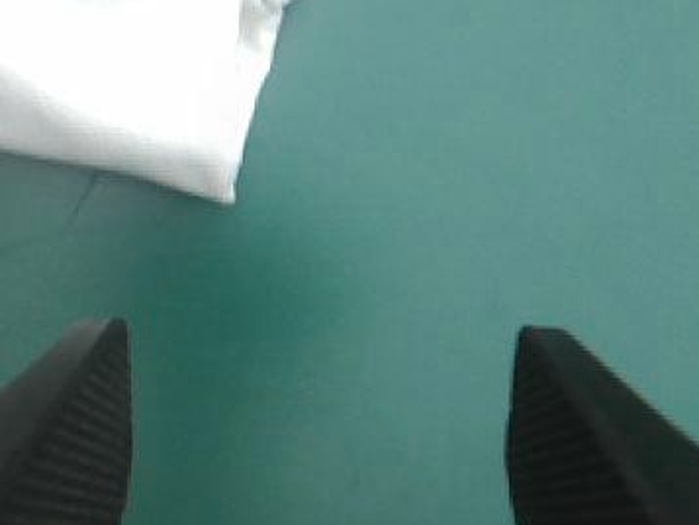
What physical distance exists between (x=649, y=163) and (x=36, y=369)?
0.755 ft

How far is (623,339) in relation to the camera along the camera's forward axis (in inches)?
11.70

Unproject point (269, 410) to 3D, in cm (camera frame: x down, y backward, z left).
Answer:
(4.1, -28.2, 2.3)

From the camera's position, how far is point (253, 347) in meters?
0.279

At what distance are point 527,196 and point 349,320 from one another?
6.4cm

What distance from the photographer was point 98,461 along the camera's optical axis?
0.354 ft

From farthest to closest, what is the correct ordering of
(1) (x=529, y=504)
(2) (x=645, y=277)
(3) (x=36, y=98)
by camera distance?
1. (2) (x=645, y=277)
2. (3) (x=36, y=98)
3. (1) (x=529, y=504)

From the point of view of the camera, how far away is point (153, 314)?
0.273m

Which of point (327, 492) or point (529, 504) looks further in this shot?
point (327, 492)

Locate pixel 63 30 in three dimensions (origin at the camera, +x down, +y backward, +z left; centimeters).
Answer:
(-5.6, -22.7, 6.9)

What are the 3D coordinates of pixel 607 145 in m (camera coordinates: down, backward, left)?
(-0.035, -0.291, -0.077)

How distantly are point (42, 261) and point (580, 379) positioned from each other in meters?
0.195

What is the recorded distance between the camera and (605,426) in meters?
0.097

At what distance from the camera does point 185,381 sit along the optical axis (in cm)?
27.7

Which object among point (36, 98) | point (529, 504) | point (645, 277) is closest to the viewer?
point (529, 504)

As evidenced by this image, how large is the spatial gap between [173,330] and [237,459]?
4.1 cm

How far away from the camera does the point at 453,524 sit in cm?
29.4

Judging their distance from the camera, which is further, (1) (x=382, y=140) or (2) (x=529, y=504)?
(1) (x=382, y=140)

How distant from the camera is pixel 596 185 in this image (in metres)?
0.292

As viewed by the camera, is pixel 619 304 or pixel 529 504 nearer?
pixel 529 504

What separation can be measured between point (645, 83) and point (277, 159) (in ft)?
0.373

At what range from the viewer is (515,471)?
0.123 metres

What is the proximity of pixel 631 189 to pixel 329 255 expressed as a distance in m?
0.093
